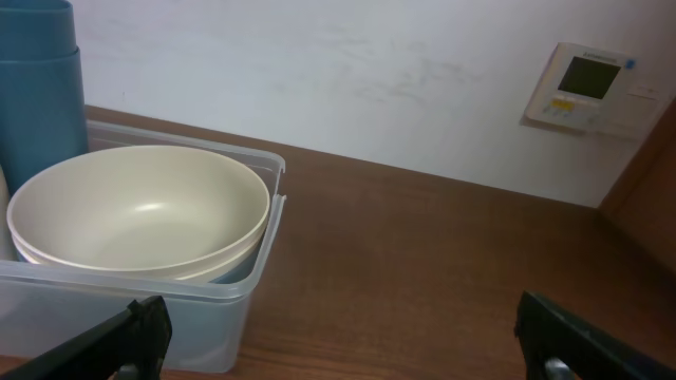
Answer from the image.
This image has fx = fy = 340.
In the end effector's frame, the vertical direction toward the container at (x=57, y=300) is down.
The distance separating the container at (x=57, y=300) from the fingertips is 17.1 cm.
